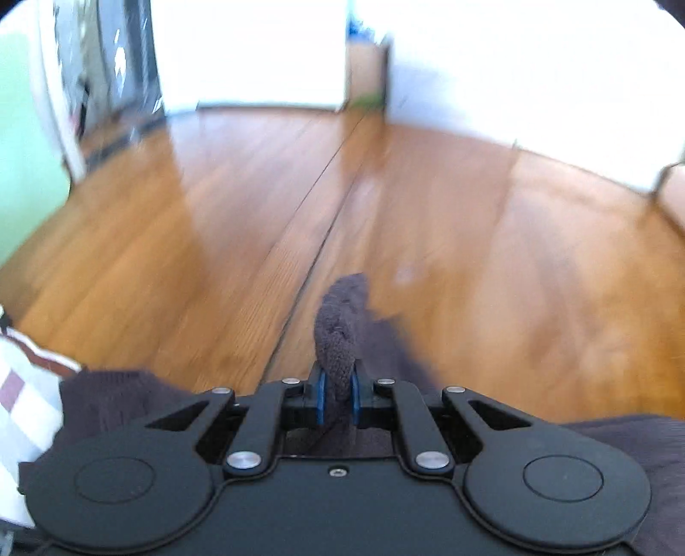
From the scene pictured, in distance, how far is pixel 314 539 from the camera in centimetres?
3.7

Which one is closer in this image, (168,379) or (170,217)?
(168,379)

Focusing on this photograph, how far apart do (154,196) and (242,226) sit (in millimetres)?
290

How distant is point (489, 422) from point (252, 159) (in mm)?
755

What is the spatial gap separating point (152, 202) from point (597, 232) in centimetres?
97.6

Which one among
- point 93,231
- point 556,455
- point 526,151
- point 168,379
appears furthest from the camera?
point 526,151

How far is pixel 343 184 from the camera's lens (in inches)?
22.94

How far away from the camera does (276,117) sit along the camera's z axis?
0.973m

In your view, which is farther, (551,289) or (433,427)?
(551,289)

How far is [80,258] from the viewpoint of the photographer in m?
0.455

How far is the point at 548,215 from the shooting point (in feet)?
1.752

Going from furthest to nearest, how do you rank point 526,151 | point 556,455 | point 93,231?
point 526,151 > point 93,231 > point 556,455

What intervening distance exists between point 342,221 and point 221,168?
37.2 cm

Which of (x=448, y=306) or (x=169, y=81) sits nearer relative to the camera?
(x=448, y=306)

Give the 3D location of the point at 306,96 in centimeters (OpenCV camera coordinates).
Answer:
(-10.7, -76.5, 104.1)

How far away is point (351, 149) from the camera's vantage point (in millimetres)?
718

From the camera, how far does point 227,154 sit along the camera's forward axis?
2.382ft

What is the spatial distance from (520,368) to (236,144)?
84.9 cm

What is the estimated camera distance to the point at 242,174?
0.630m

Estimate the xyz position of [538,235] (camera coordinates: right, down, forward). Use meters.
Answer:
(0.372, -0.107, 0.483)

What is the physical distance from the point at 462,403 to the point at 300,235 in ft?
1.365

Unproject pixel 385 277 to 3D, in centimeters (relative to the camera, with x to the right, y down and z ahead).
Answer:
(6.5, -2.2, 40.3)

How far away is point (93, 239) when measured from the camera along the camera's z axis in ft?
1.627
